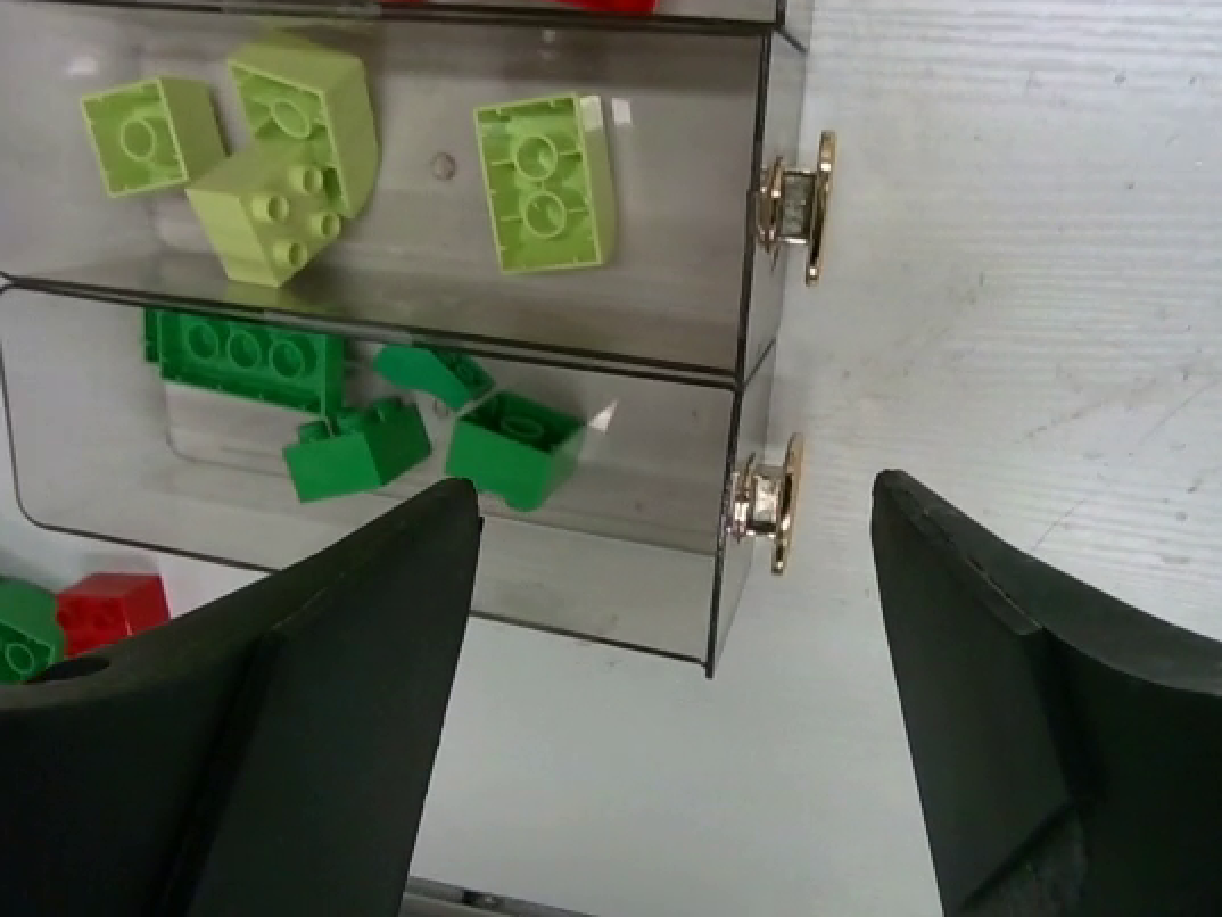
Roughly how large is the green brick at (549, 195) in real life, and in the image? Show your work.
True size ≈ 4.7 cm
Edge pixels: (537, 101), (559, 268)
Apparent size = √((559 - 537)² + (268 - 101)²) = 168 px
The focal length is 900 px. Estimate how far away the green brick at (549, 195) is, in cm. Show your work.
Depth = focal length × true size / apparent size = 900 × 4.7 / 168 = 25.2 cm
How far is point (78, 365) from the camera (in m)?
0.30
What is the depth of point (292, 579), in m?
0.10
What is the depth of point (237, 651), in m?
0.08
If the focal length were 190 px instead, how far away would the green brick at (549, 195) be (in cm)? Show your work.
Depth = focal length × true size / apparent size = 190 × 4.7 / 168 = 5.3 cm
